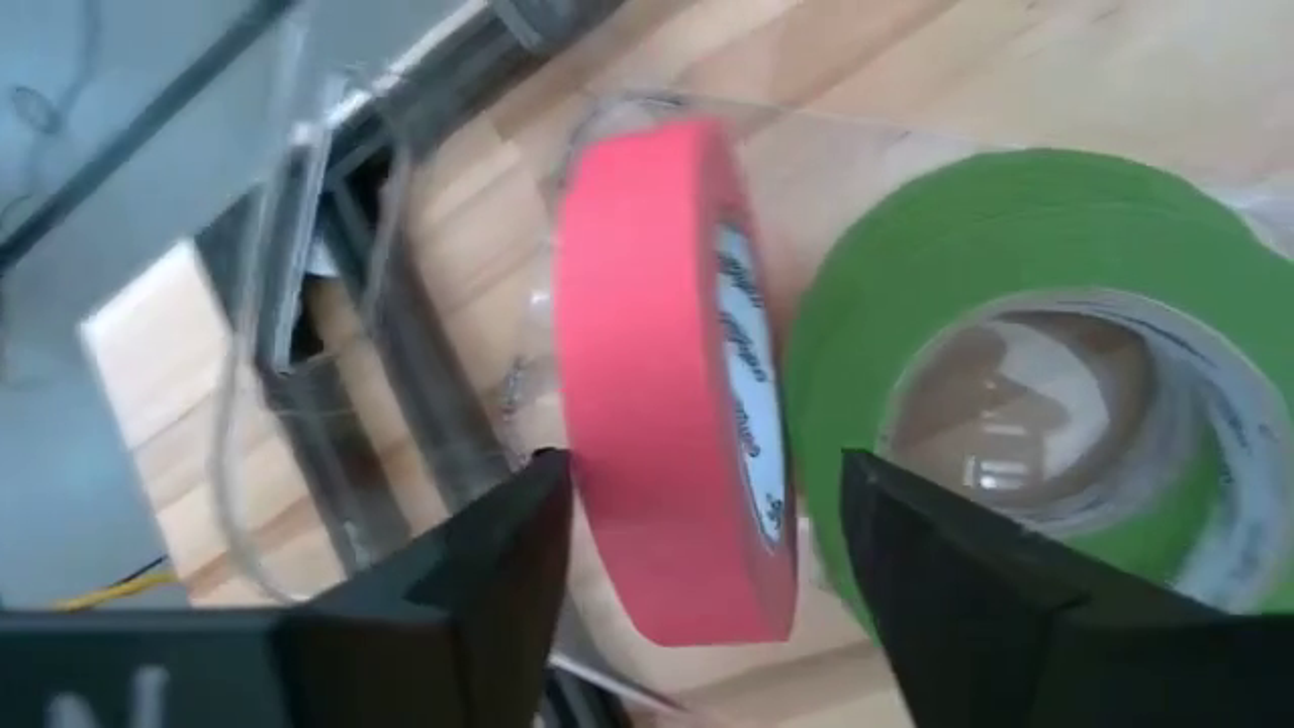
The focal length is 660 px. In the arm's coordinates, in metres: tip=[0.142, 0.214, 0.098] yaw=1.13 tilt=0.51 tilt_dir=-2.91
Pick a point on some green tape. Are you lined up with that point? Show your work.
Green tape: at (1011, 223)
Where the gripper would land: (713, 484)
Error right in the picture ~ 0.056 m
Error up in the picture ~ 0.055 m
Picture right, in the arm's axes = (cos(yaw), sin(yaw)) = (cos(1.13), sin(1.13)) = (0.427, 0.904)
Picture up, in the arm's axes = (-sin(yaw), cos(yaw)) = (-0.904, 0.427)
Move = error right * picture right + error up * picture up = 0.056 * (0.427, 0.904) + 0.055 * (-0.904, 0.427) = (-0.026, 0.074) m
Target = tip + move = (0.142, 0.214) + (-0.026, 0.074) = (0.116, 0.288) m
Length of the move = sqrt((-0.026)**2 + 0.074**2) = 0.078 m
Lined up (within 0.02 m)? 0.078 >= 0.02, so no
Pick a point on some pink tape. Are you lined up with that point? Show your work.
Pink tape: at (658, 365)
Where the gripper would land: (713, 484)
Error right in the picture ~ -0.005 m
Error up in the picture ~ 0.020 m
Picture right, in the arm's axes = (cos(yaw), sin(yaw)) = (cos(1.13), sin(1.13)) = (0.427, 0.904)
Picture up, in the arm's axes = (-sin(yaw), cos(yaw)) = (-0.904, 0.427)
Move = error right * picture right + error up * picture up = -0.005 * (0.427, 0.904) + 0.020 * (-0.904, 0.427) = (-0.020, 0.004) m
Target = tip + move = (0.142, 0.214) + (-0.020, 0.004) = (0.122, 0.218) m
Length of the move = sqrt((-0.020)**2 + 0.004**2) = 0.02040 m
Lined up (within 0.02 m)? 0.02040 >= 0.02, so no
